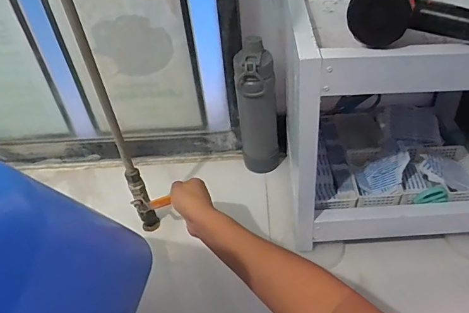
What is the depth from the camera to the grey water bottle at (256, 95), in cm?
73.7
